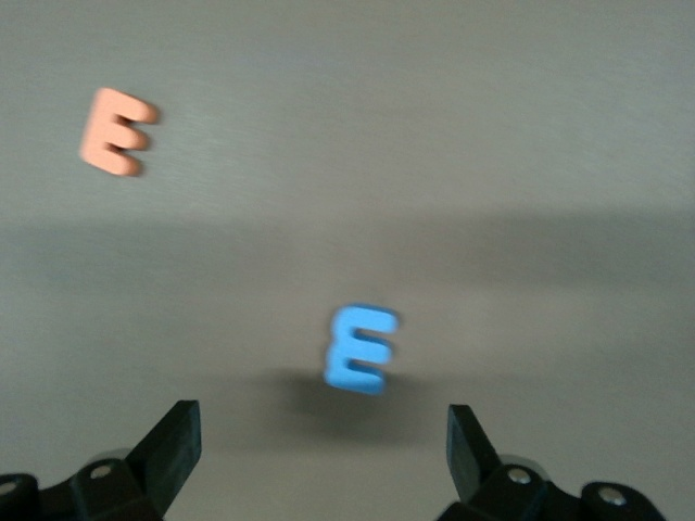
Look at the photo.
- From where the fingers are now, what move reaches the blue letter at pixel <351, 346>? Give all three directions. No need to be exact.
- 10 millimeters to the right, 28 millimeters up and 12 millimeters forward, gripper frame.
